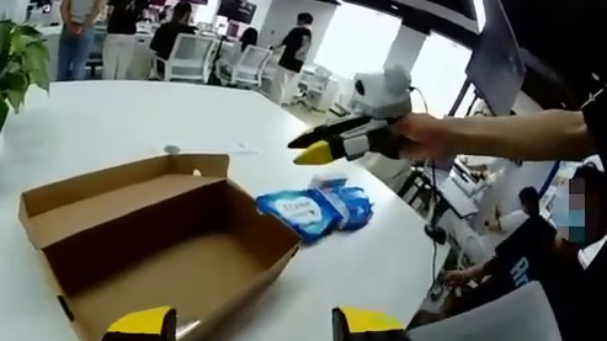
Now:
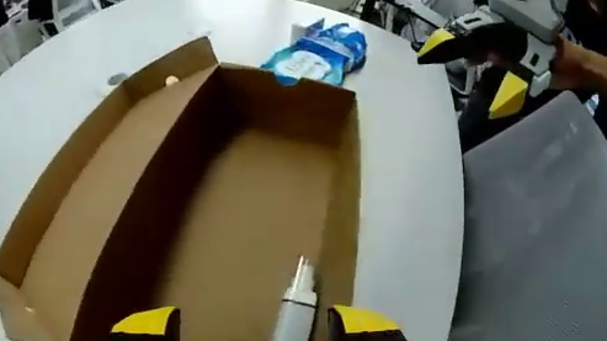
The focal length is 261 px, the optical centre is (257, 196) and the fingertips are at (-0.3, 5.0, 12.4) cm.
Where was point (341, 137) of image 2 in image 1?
[271, 266]
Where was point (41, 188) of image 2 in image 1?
[77, 181]
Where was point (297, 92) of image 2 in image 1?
[262, 221]
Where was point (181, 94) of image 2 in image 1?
[190, 183]
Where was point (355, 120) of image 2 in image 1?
[286, 259]
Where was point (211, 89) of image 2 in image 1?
[209, 191]
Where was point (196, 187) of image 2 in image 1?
[165, 246]
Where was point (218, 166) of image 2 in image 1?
[185, 244]
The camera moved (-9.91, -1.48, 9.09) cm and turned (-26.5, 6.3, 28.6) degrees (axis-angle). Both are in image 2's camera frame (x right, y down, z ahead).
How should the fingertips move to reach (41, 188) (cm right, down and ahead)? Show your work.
In image 1: (77, 181)
Lens distortion: too large to triangulate
Depth by eye ≈ 21.1 cm
Right of the camera ≈ -23.4 cm
Down from the camera ≈ -0.8 cm
Offset = (right, down, depth) − fingertips = (-23.4, -0.8, 21.1) − (-0.3, 5.0, 12.4) = (-23.1, -5.8, 8.7) cm
Is that point where the fingertips would close? no
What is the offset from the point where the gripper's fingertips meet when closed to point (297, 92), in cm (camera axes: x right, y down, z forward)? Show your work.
In image 1: (262, 221)
Lens distortion: small
Corrected for the turn = (262, 221) rotated by (26.5, -6.3, -28.6) degrees = (214, 102)
Shift in x = 214 − 297 = -83 px
Pixels from centre = 214 − 257 = -43 px
Depth = (focal length × move right − pixels from centre × move ahead) ÷ shift = (261 × (-9.91) − (-43) × 9.09) ÷ (-83) = (-2586.51 − (-390.87)) ÷ (-83) = -2195.64 ÷ (-83) = 26.5 cm
Right of the camera ≈ 4.4 cm
Down from the camera ≈ -11.2 cm
Offset = (right, down, depth) − fingertips = (4.4, -11.2, 26.5) − (-0.3, 5.0, 12.4) = (4.7, -16.2, 14.1) cm
Is that point where the fingertips would close? no
